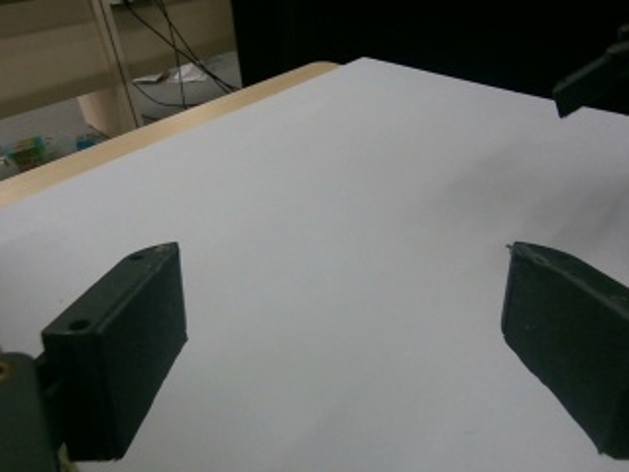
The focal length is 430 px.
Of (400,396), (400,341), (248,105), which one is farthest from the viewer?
(248,105)

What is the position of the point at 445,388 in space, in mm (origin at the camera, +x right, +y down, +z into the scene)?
(73, 85, 237)

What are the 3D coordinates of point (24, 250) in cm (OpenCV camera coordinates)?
(-23.4, 1.2, 34.0)

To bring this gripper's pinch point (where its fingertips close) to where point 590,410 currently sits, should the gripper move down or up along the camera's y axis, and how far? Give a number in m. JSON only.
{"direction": "down", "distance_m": 0.023}

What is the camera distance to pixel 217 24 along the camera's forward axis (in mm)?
1715

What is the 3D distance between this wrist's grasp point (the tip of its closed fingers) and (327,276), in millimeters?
196

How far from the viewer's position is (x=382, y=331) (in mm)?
269

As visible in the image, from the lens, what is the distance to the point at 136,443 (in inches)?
8.53

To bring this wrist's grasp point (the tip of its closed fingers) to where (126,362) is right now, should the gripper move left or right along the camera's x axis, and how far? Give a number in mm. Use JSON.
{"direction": "left", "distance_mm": 41}

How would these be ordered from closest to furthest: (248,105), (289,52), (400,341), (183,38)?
(400,341), (248,105), (289,52), (183,38)

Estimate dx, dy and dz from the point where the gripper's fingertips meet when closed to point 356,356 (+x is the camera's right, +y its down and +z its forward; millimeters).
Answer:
(17, 65, 141)

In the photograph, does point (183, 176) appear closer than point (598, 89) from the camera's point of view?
No

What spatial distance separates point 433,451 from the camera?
0.211 meters

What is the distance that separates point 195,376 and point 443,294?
0.169m

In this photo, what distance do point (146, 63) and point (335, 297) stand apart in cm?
164.4

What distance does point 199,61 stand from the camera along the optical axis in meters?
1.658

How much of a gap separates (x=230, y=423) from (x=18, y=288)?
199mm

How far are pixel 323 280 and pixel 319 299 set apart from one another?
0.062 ft

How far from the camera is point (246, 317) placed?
0.917 ft

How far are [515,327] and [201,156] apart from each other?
406 millimetres

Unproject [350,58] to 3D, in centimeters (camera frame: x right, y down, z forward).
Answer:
(11.5, -56.7, 135.7)

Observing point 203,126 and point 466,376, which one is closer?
point 466,376

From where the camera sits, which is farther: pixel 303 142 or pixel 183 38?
pixel 183 38

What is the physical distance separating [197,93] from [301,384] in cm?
224.9

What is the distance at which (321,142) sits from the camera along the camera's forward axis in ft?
1.534

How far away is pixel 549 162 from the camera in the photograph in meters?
0.422

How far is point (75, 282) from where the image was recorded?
0.310 m
